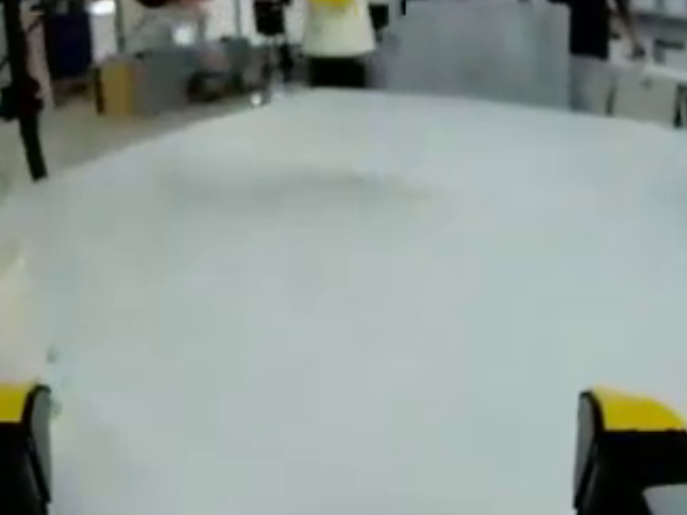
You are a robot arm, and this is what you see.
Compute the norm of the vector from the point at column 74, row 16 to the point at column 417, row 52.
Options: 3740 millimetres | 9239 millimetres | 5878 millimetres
5878 millimetres
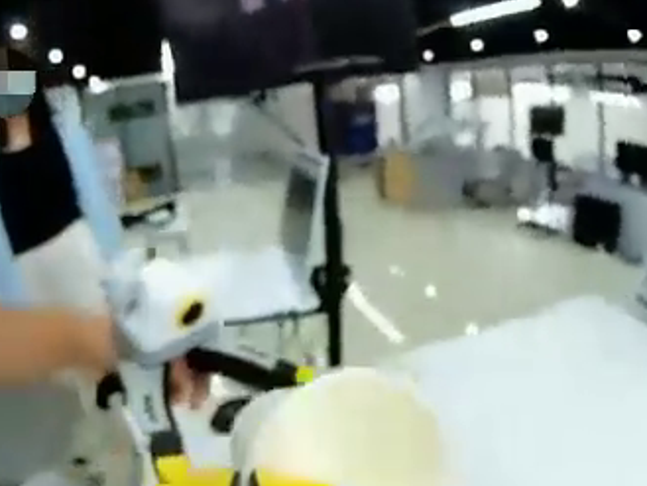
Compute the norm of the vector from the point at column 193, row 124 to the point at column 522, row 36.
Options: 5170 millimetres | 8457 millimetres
5170 millimetres
